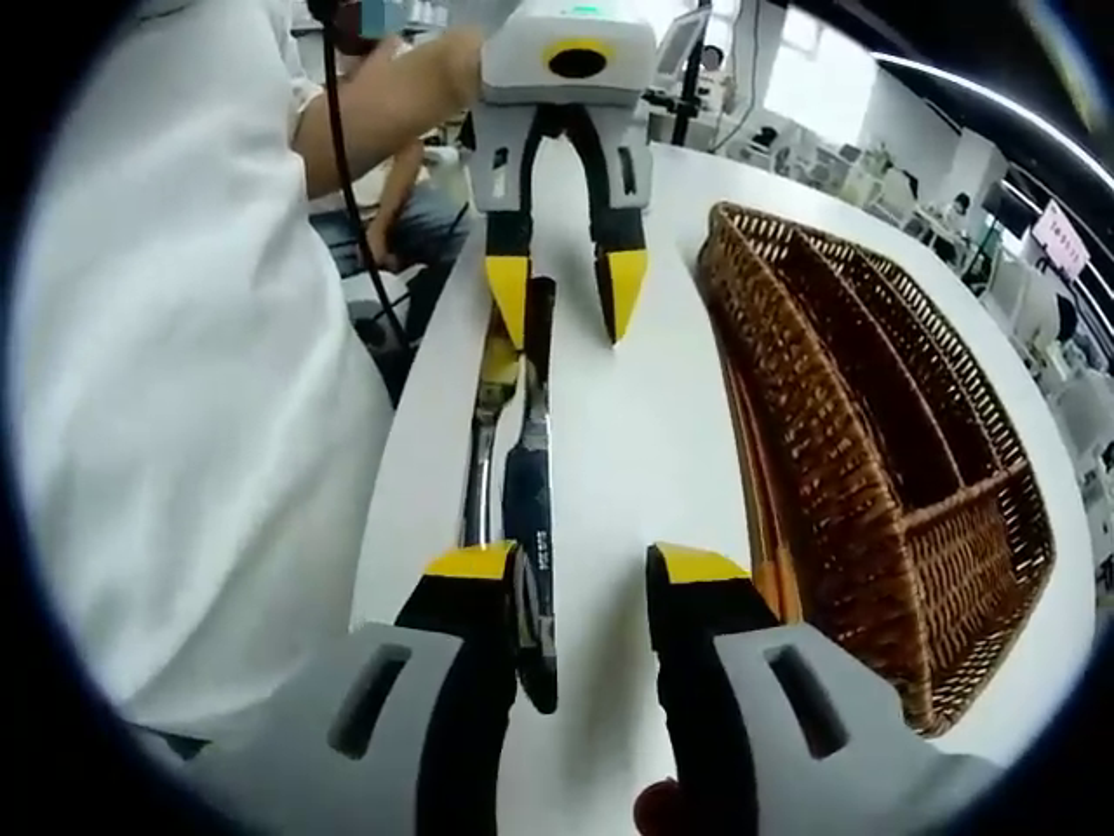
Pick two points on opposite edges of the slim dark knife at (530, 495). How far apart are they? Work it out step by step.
Physical size: about 1.9 cm
Endpoints: (503, 495), (549, 495)
Apparent size = 549 - 503 = 46 px
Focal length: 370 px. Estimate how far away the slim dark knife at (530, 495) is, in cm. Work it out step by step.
Depth = focal length * physical size / apparent size = 370 * 1.9 / 46 = 15.3 cm
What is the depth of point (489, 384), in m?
0.18
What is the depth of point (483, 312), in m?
0.22
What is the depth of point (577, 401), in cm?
18.3
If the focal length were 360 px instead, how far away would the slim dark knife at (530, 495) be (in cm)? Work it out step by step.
Depth = focal length * physical size / apparent size = 360 * 1.9 / 46 = 14.9 cm
